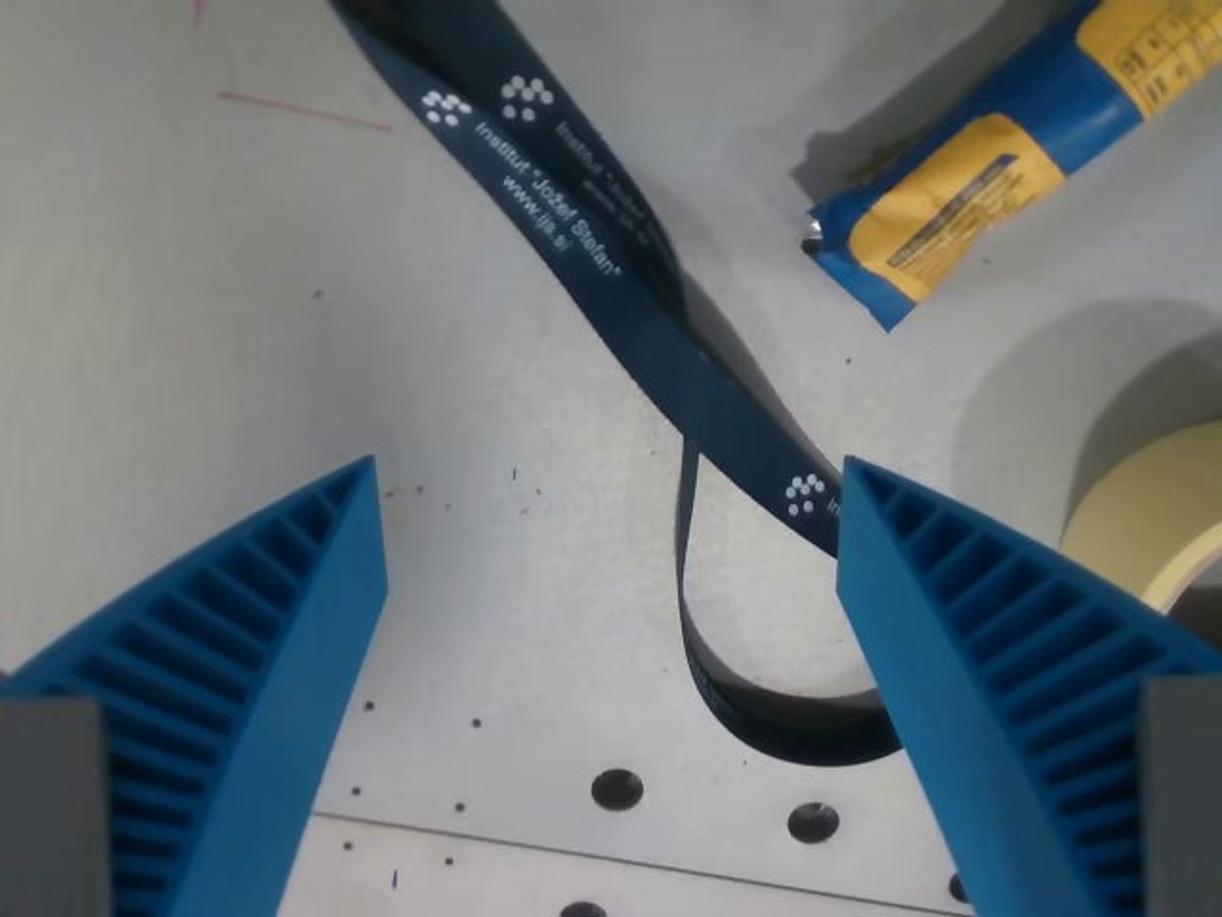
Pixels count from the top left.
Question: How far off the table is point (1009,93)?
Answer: 25 mm

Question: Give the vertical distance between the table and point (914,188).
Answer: 28 mm

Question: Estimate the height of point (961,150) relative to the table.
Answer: 28 mm

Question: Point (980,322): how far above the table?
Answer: 0 mm

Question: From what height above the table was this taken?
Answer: 316 mm

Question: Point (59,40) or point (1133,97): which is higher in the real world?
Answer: point (1133,97)

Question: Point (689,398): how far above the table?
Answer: 19 mm

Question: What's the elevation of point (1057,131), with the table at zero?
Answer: 33 mm

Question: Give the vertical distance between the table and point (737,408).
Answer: 17 mm

